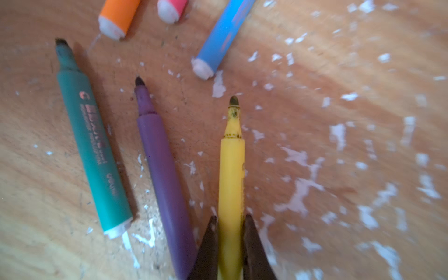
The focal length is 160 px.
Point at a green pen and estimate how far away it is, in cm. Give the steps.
Position in the image: (89, 132)
Edges: (59, 38), (121, 234)
Apparent span = √((121 − 59)² + (234 − 38)²) = 206 px
Actual span ≈ 12.3 cm
Depth = focal length × actual span ÷ apparent span = 160 × 12.3 ÷ 206 = 9.6 cm
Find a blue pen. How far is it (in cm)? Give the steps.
Position in the image: (206, 63)
Edges: (212, 30), (232, 41)
Apparent span = √((232 − 212)² + (41 − 30)²) = 23 px
Actual span ≈ 1.5 cm
Depth = focal length × actual span ÷ apparent span = 160 × 1.5 ÷ 23 = 10.4 cm
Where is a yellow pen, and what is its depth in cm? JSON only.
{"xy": [231, 202], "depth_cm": 8.0}
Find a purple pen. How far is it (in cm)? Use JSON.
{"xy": [171, 203], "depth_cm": 9.6}
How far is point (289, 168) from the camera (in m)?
0.114
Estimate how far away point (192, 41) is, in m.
0.117
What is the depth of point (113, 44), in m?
0.113
